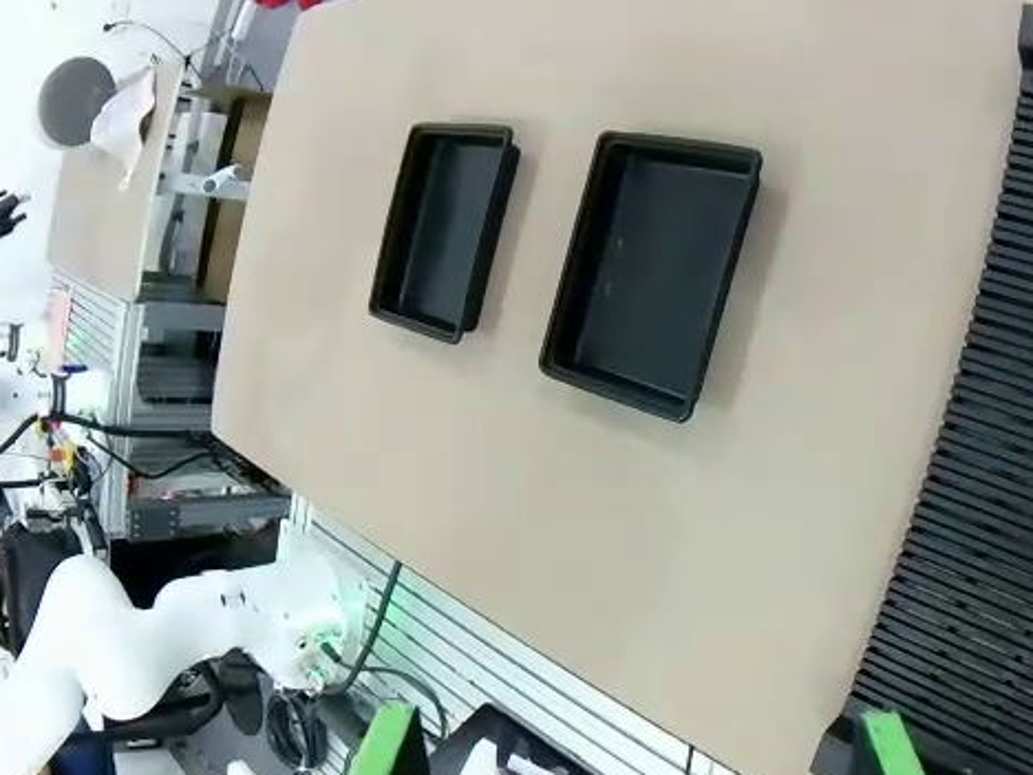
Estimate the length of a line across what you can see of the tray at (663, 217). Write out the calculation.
Actual size ≈ 19.1 cm
Edges: (613, 399), (685, 139)
Size in the image = √((685 - 613)² + (399 - 139)²) = 270 px
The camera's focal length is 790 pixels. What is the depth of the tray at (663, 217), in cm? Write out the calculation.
Distance from the camera = focal length · actual size / size in the image = 790 · 19.1 / 270 = 55.9 cm
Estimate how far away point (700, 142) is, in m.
0.498
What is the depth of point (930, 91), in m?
0.430
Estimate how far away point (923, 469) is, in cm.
46.1
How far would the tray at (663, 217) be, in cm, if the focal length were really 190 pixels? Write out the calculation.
Distance from the camera = focal length · actual size / size in the image = 190 · 19.1 / 270 = 13.4 cm
